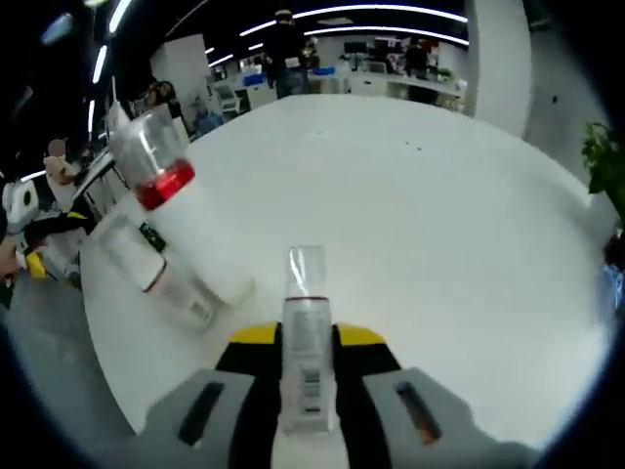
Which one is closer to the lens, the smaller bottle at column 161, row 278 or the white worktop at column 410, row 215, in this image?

The smaller bottle

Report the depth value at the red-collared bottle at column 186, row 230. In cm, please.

10.7 centimeters

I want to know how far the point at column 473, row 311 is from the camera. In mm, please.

132 millimeters

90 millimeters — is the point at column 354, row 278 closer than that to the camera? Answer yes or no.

No

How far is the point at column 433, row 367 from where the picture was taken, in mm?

111 millimeters

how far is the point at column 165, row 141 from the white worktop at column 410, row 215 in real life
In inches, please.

9.6 inches

